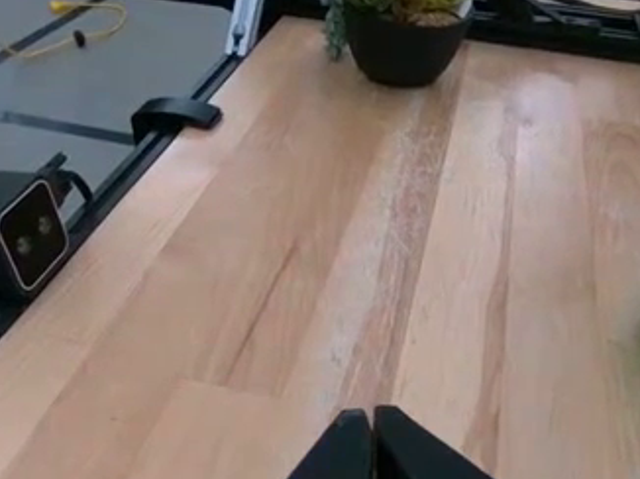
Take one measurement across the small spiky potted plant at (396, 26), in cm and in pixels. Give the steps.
Actual span ≈ 10.8 cm
Edges: (326, 26), (466, 26)
Span in the image = 466 - 326 = 140 px
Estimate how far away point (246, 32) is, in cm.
52.5
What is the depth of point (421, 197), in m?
0.39
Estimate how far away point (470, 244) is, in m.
0.35
